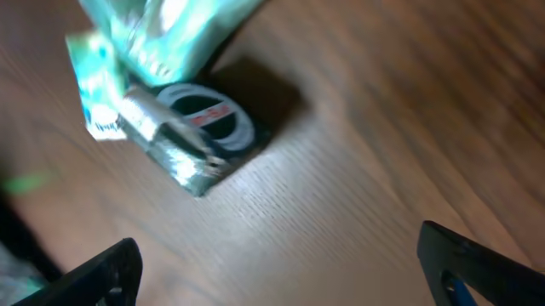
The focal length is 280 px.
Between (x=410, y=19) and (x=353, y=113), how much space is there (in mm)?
53

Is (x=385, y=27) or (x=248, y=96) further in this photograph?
(x=248, y=96)

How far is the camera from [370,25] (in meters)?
0.140

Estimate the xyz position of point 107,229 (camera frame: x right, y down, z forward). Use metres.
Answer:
(-0.167, 0.080, 0.282)

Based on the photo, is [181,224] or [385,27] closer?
[385,27]

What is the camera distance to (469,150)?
5.50 inches

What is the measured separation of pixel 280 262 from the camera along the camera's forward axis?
209mm

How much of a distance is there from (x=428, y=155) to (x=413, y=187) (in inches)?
0.81

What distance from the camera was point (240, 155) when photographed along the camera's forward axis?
0.144m

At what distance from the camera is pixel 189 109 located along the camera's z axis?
0.145 metres

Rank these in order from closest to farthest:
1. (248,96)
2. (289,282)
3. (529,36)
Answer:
(529,36), (248,96), (289,282)

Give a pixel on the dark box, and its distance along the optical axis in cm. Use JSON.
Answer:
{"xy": [200, 135], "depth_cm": 13.3}

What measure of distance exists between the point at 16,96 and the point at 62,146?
2.75 inches

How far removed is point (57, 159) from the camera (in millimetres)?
278

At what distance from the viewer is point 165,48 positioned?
0.147 metres

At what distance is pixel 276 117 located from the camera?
0.175 m

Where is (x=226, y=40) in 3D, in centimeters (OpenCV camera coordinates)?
(-2.7, -7.0, 17.2)

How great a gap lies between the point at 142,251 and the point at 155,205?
6.2 cm
